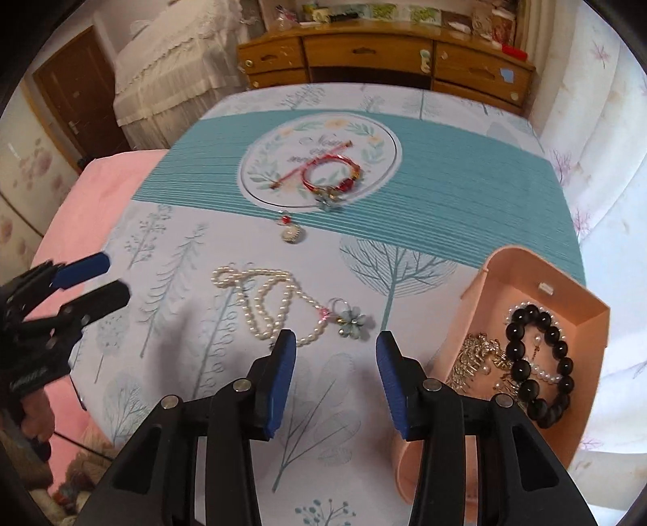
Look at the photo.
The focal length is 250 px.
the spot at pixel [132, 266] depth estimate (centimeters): 24
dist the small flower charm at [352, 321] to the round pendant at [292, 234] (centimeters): 9
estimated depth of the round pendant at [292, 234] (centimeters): 22
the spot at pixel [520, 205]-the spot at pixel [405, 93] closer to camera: spot at pixel [520, 205]
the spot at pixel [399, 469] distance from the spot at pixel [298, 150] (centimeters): 33
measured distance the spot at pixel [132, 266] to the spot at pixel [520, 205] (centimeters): 47
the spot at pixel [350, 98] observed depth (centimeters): 34
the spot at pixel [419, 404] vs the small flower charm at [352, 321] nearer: spot at pixel [419, 404]
